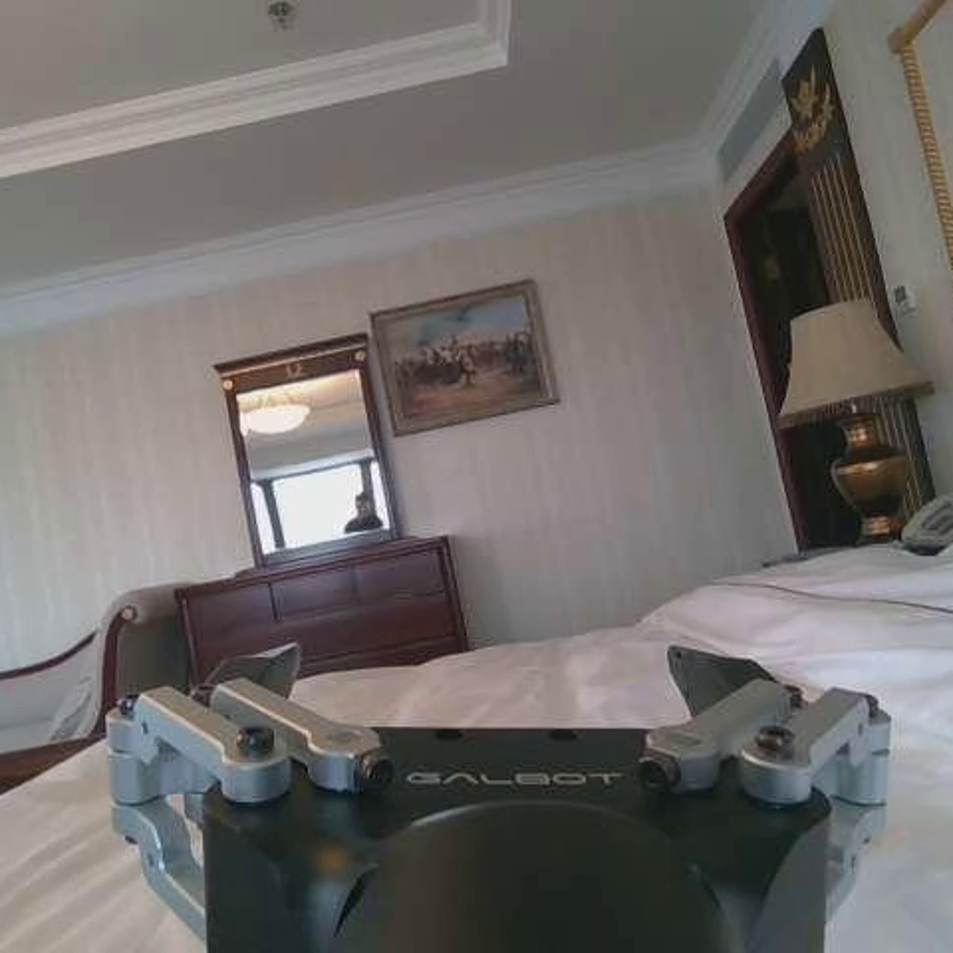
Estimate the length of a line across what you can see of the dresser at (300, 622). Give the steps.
Real span ≈ 109.4 cm
Edge pixels: (188, 645), (457, 591)
Span in pixels = √((457 − 188)² + (645 − 591)²) = 274 px
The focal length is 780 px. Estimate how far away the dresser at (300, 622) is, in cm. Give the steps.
Depth = focal length × real span / span in pixels = 780 × 109.4 / 274 = 311.4 cm
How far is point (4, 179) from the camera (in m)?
2.739
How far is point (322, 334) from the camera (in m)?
3.590
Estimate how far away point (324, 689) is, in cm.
142.6
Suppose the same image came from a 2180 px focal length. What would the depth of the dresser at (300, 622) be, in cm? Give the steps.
Depth = focal length × real span / span in pixels = 2180 × 109.4 / 274 = 870.4 cm
